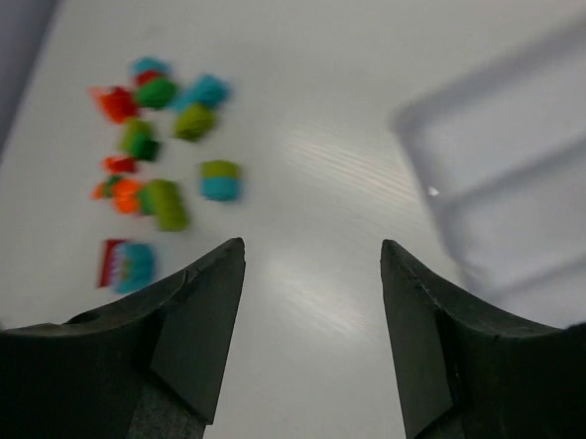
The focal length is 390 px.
The arm's lateral step to align the jaws with the green brick at [196, 119] is 146 millimeters left.
The forward offset of the green brick at [196, 119] from the gripper's fingertips along the gripper's axis is 279 millimeters.
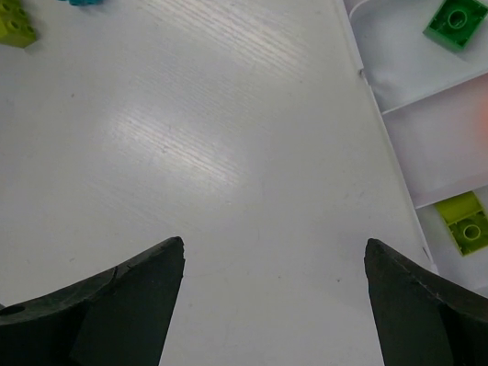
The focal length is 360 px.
The arm's lateral step to align the jaws with the green brick at [463, 212] is 149 millimeters right.
The forward offset of the yellow-green lego at [7, 24] from the gripper's fingertips along the gripper's axis is 243 millimeters.
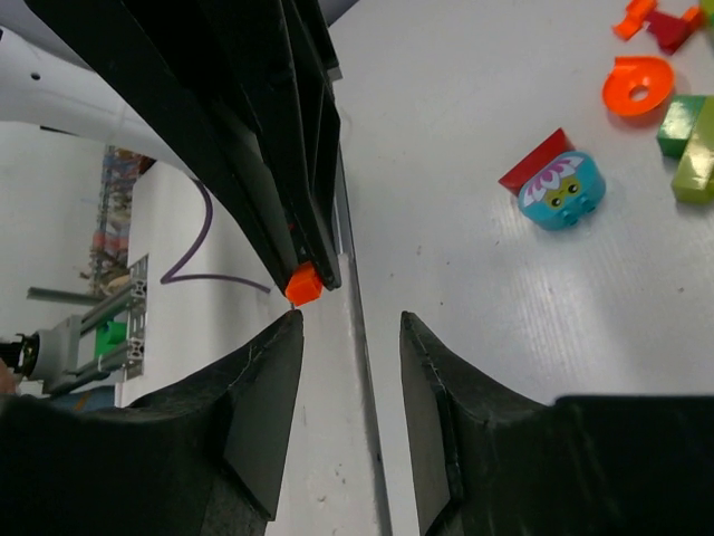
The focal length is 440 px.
The arm's lateral step to align the jaws with the orange disc-shaped lego at [640, 80] is 213 millimeters right.
The forward offset of the orange disc-shaped lego at [640, 80] from the gripper's fingertips along the gripper's axis is 239 millimeters.
